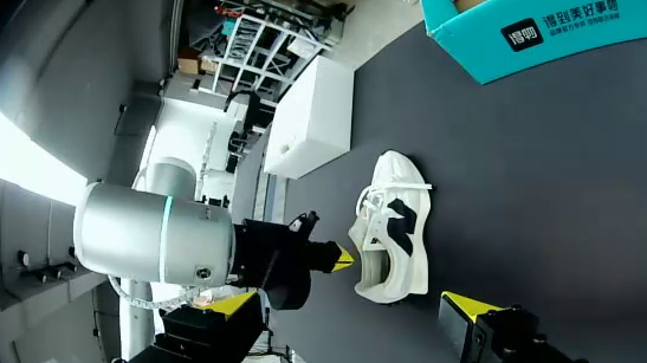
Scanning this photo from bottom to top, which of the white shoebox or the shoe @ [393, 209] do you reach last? the white shoebox
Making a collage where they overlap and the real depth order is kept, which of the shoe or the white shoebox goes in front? the shoe
